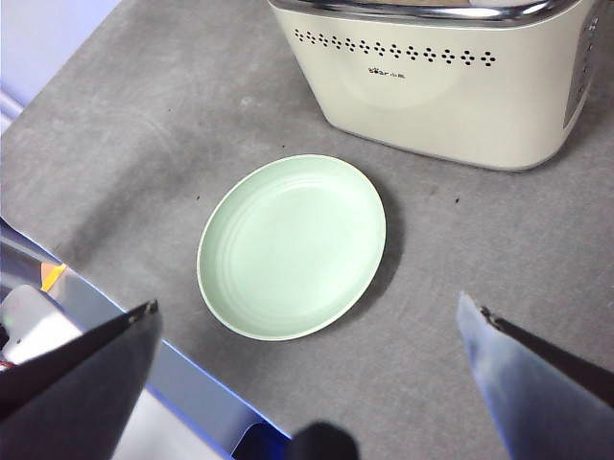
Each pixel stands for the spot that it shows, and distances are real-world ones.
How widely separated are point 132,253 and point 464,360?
386 mm

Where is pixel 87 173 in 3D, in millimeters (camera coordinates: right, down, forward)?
(-323, -78, 619)

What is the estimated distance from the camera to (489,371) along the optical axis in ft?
0.380

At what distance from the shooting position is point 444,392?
336mm

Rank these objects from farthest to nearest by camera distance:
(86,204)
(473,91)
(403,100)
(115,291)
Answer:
(86,204)
(115,291)
(403,100)
(473,91)

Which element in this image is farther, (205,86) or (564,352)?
(205,86)

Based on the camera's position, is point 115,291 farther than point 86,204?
No

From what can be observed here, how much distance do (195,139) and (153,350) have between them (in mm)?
493

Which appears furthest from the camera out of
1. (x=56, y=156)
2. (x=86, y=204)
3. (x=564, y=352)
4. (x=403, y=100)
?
(x=56, y=156)

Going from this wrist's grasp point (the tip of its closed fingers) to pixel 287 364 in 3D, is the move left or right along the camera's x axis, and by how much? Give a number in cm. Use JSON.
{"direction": "left", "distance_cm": 2.5}

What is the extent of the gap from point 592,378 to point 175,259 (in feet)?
1.506

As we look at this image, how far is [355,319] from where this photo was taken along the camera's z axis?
386mm

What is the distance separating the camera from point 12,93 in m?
1.316

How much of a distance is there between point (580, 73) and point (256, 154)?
339 millimetres

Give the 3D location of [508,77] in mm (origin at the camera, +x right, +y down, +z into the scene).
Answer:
(131, -103, 294)

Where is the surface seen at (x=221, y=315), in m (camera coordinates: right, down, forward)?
(-0.089, 0.083, 0.410)

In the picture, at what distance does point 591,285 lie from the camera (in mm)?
335

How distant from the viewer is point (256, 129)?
546 mm

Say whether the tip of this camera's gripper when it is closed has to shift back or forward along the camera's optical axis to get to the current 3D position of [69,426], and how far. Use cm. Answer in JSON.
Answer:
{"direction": "back", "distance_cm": 4.6}

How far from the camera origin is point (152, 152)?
59.3 centimetres

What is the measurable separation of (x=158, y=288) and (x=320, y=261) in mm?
193

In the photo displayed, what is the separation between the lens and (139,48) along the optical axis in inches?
28.83

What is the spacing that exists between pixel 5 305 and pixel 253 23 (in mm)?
517

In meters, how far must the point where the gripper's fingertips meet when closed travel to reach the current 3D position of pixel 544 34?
0.237

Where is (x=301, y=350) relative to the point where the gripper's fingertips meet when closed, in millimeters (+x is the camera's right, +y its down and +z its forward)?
(-12, 84, 257)

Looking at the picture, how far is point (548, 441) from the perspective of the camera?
94 mm

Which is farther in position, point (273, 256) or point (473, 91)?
point (273, 256)
